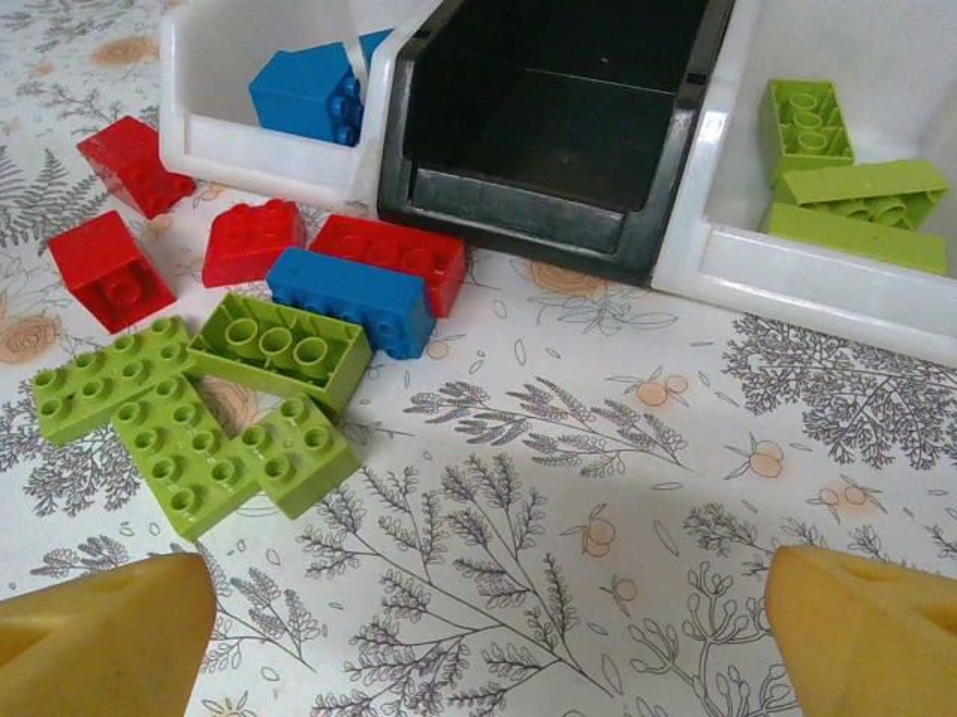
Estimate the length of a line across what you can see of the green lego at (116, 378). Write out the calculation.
True size: about 6.1 cm
Edge pixels: (39, 413), (186, 347)
Size in pixels = sqrt((186 - 39)^2 + (413 - 347)^2) = 161 px
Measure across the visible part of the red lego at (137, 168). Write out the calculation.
True size: about 5.0 cm
Edge pixels: (106, 126), (167, 208)
Size in pixels = sqrt((167 - 106)^2 + (208 - 126)^2) = 102 px
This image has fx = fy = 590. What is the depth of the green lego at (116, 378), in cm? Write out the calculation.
Distance = focal length * true size / size in pixels = 590 * 6.1 / 161 = 22.4 cm
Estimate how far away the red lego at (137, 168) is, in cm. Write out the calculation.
Distance = focal length * true size / size in pixels = 590 * 5.0 / 102 = 28.9 cm
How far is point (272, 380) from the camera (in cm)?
22.4
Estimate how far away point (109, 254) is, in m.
0.248
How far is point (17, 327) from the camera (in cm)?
26.9
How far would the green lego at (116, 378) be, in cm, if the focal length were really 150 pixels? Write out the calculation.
Distance = focal length * true size / size in pixels = 150 * 6.1 / 161 = 5.7 cm
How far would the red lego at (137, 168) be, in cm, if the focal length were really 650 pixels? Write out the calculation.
Distance = focal length * true size / size in pixels = 650 * 5.0 / 102 = 31.9 cm
